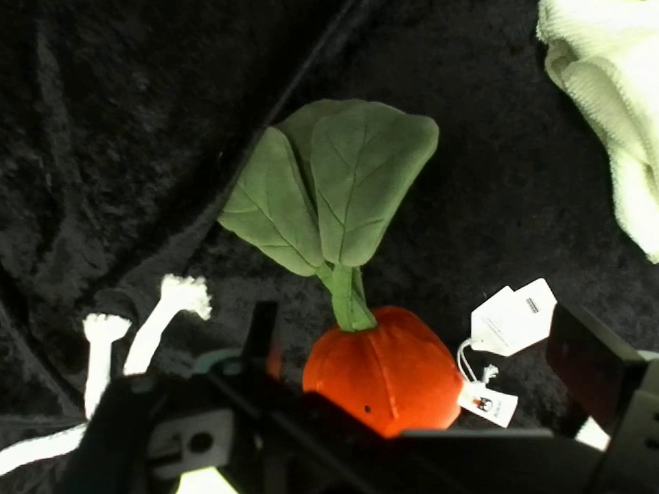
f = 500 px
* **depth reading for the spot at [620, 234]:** 0.279 m.
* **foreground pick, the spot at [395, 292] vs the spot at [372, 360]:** The spot at [372, 360].
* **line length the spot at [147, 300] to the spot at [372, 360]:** 0.147 m.
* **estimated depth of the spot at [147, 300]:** 0.305 m.
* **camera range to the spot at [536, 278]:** 0.288 m.
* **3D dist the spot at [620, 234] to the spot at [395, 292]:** 0.127 m.
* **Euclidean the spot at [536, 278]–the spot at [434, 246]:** 0.060 m.
